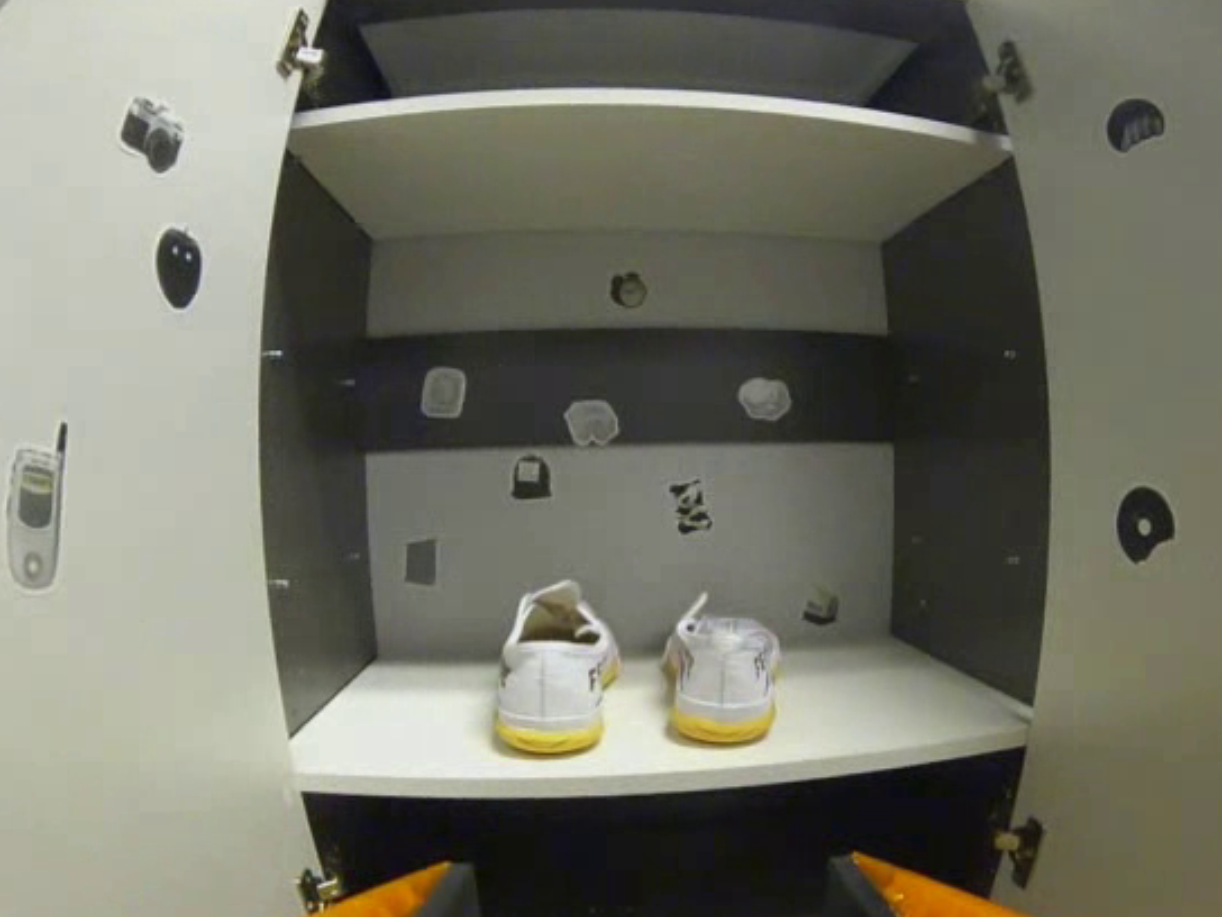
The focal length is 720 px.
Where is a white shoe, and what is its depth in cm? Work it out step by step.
Location: (558, 648)
Endpoints: (504, 660), (616, 674)
Size in pixels = √((616 - 504)² + (674 - 660)²) = 113 px
Real size ≈ 6.8 cm
Depth = focal length × real size / size in pixels = 720 × 6.8 / 113 = 43.3 cm
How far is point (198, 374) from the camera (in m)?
0.281
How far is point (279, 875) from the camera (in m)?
0.320
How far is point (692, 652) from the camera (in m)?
0.435
